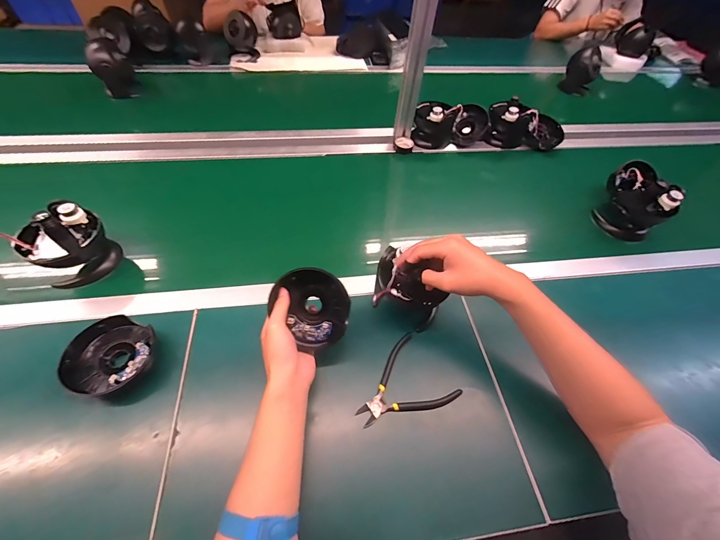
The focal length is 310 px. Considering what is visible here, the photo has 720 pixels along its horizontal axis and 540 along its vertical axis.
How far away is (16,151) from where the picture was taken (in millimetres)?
751

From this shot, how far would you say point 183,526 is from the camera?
0.361 metres

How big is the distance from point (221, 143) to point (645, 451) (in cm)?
96.2

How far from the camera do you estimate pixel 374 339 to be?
0.532m

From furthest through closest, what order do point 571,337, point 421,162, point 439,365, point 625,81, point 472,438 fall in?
point 625,81
point 421,162
point 439,365
point 472,438
point 571,337

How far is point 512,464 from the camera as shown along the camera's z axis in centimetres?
39.6

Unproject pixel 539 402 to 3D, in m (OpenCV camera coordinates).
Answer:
(0.280, 0.206, 0.478)

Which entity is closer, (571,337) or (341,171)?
(571,337)

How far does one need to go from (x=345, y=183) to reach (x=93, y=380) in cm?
67.8

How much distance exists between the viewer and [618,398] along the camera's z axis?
1.144ft

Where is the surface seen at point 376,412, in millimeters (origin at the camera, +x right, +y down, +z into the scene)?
(23, 200, 430)

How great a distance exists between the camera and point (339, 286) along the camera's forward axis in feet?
1.398

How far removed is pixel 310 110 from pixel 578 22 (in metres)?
1.162

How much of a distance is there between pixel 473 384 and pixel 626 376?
7.05 inches

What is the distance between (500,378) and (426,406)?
16.0cm

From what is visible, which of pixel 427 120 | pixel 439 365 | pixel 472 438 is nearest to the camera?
pixel 472 438

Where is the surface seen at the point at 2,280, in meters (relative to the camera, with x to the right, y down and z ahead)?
(-1.146, 0.034, 0.985)

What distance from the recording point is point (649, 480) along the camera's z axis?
0.292 meters

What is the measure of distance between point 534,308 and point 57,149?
110.8 centimetres

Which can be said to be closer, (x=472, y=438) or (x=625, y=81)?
(x=472, y=438)

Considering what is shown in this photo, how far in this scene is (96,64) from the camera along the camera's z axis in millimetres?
815

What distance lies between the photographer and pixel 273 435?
35.0 centimetres

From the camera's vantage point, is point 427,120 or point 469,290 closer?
point 469,290
